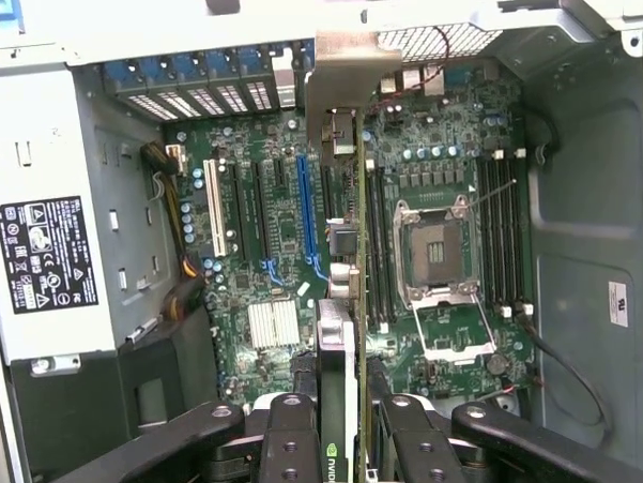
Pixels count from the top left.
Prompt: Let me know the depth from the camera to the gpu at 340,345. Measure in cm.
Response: It's about 12.9 centimeters away.

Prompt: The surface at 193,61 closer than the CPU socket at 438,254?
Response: yes

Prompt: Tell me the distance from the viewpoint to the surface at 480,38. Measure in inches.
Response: Looks like 11.8 inches.

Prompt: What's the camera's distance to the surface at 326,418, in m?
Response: 0.126 meters from the camera.

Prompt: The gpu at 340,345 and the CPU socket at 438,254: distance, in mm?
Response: Just about 285 millimeters.

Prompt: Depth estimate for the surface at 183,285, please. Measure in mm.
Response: The depth is 326 millimeters.

